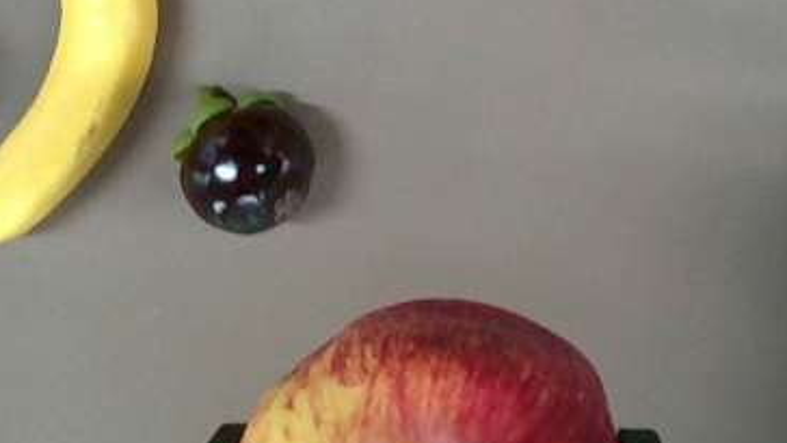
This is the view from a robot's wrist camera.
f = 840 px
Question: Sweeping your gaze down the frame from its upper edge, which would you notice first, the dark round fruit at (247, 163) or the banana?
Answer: the banana

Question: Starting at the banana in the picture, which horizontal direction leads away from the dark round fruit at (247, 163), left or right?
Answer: left

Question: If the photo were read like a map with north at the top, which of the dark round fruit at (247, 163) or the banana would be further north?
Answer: the banana

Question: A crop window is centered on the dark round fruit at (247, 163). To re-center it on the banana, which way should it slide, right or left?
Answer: left

